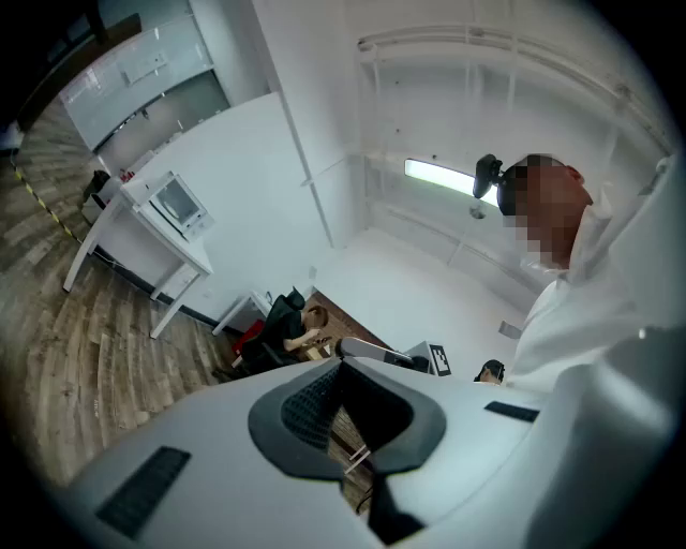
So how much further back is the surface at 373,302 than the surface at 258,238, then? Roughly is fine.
2 feet.

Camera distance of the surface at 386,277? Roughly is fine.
8 feet.

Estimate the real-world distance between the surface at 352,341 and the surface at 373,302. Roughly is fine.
7 feet.

